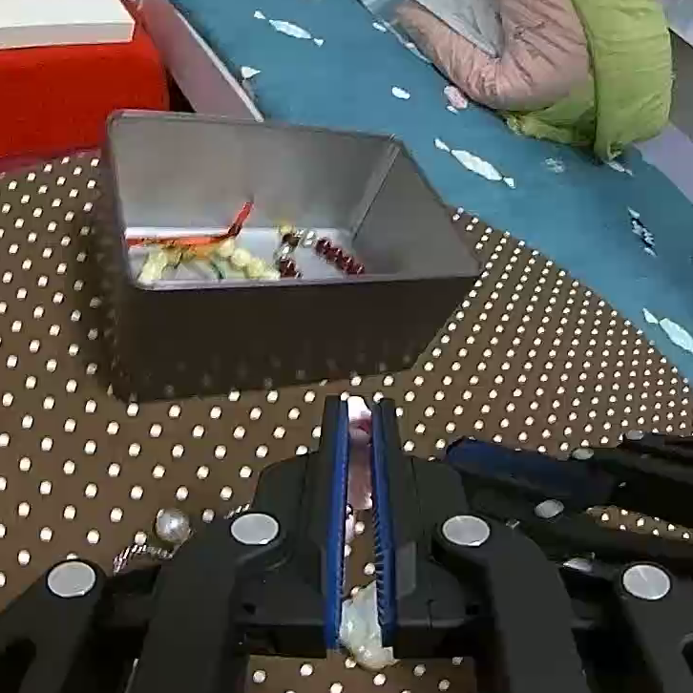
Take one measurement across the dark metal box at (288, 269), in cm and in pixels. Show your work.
True size ≈ 11.4 cm
Edge pixels: (278, 125), (296, 382)
Size in the image = sqrt((296 - 278)^2 + (382 - 125)^2) = 258 px
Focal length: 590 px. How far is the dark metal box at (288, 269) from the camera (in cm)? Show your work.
Distance from the camera = focal length * true size / size in the image = 590 * 11.4 / 258 = 26.1 cm
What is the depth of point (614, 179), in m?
1.36
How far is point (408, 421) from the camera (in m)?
0.26
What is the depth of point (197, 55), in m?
1.11
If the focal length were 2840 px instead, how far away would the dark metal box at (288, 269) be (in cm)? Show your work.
Distance from the camera = focal length * true size / size in the image = 2840 * 11.4 / 258 = 125.5 cm
